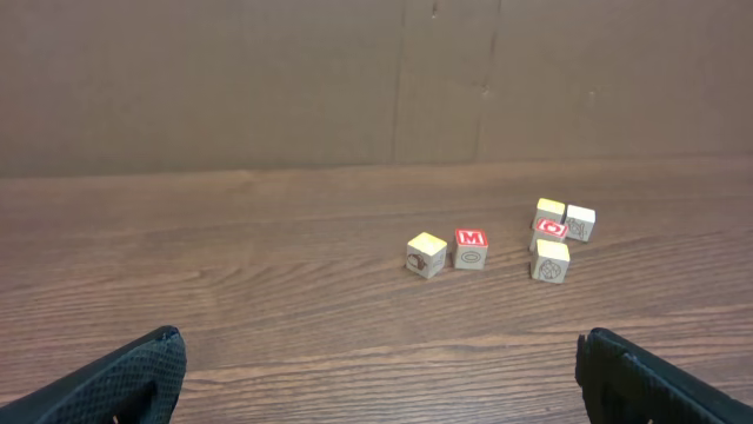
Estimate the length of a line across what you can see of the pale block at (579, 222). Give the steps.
True size: about 3.8 cm
Endpoints: (576, 238), (582, 207)
Size in the image = sqrt((582 - 576)^2 + (238 - 207)^2) = 32 px
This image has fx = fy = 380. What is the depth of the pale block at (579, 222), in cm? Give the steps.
Depth = focal length * true size / size in the image = 380 * 3.8 / 32 = 45.1 cm
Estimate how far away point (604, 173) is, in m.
0.64
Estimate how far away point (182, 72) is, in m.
0.53
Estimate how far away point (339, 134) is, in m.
0.61
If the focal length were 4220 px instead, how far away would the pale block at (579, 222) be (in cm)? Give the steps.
Depth = focal length * true size / size in the image = 4220 * 3.8 / 32 = 501.1 cm
